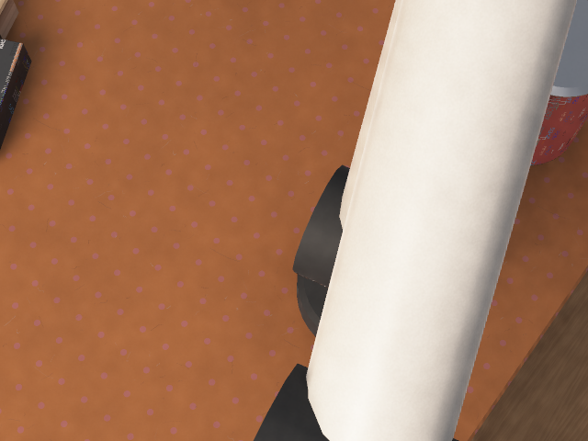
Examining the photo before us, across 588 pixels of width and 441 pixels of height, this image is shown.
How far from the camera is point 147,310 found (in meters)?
0.661

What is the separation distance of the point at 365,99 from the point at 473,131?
0.427 meters

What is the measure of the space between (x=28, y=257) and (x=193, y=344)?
127 millimetres

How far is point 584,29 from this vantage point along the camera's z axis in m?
0.612

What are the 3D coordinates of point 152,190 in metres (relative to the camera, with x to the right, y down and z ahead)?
(-0.097, -0.021, 0.691)

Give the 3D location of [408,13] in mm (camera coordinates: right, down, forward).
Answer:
(35, -63, 305)

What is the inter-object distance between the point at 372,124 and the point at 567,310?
1053mm

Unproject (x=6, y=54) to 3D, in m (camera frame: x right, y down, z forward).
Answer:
(-0.200, -0.115, 0.697)

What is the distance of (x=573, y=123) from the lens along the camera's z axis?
642mm

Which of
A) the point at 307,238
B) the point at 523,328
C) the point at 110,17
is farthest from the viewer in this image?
the point at 110,17

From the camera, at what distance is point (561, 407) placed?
1.263 metres

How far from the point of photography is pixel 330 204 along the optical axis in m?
0.549

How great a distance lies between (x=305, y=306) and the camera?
630mm

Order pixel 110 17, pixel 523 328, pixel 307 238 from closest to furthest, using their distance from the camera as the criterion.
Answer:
pixel 307 238, pixel 523 328, pixel 110 17

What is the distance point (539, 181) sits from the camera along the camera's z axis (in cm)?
69.6

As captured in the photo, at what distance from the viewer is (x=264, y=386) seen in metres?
0.644

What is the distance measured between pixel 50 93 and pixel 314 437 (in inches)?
18.38

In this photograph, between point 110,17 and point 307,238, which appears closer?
point 307,238

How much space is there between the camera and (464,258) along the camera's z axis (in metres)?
0.303

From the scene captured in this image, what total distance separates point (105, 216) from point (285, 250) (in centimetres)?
12.5

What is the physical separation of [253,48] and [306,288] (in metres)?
0.200

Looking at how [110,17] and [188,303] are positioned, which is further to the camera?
[110,17]

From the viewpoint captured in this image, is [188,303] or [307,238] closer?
[307,238]
